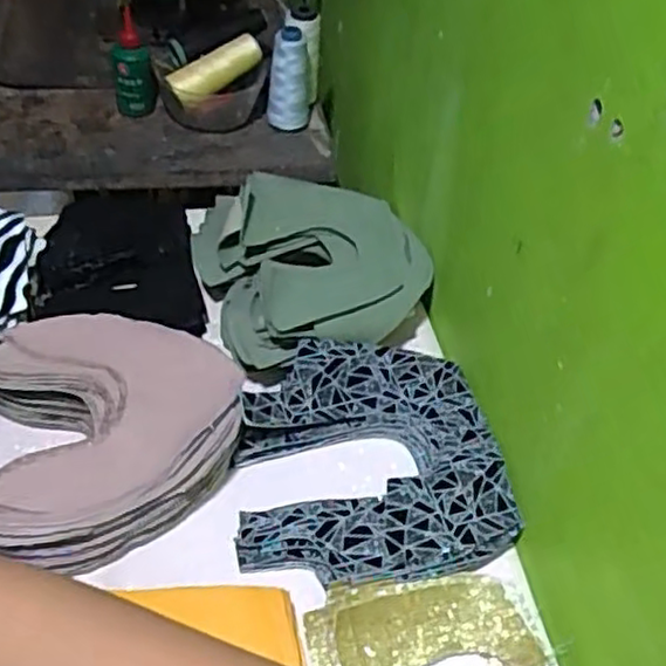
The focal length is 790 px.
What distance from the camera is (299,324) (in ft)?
1.973

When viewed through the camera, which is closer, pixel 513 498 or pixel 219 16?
pixel 513 498

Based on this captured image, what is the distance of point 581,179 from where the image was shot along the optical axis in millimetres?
436

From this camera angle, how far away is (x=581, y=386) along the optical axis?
1.473ft

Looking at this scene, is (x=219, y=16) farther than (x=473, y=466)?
Yes

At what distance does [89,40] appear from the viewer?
1009 millimetres

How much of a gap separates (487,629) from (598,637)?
0.071m

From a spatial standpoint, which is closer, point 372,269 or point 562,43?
point 562,43

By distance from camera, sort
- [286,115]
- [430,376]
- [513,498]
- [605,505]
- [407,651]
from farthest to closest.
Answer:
[286,115] → [430,376] → [513,498] → [407,651] → [605,505]

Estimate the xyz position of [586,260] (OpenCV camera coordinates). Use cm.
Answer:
(14.1, -4.0, 43.3)

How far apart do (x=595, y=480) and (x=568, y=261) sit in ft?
0.415

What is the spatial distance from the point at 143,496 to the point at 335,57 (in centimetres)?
71.2

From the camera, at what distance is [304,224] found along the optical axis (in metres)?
0.675

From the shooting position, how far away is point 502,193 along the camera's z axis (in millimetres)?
546

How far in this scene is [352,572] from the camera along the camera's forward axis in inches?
19.82

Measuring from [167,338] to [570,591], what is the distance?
12.88 inches

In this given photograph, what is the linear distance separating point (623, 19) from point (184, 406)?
361mm

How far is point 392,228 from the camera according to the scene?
690mm

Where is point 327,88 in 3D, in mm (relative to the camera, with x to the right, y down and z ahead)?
(-8, -340, 1084)

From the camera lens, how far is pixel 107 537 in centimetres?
50.7

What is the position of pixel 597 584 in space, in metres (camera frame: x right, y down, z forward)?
(0.153, 0.145, 0.459)

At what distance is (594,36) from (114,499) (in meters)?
0.394

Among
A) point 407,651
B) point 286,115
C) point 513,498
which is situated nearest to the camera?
point 407,651
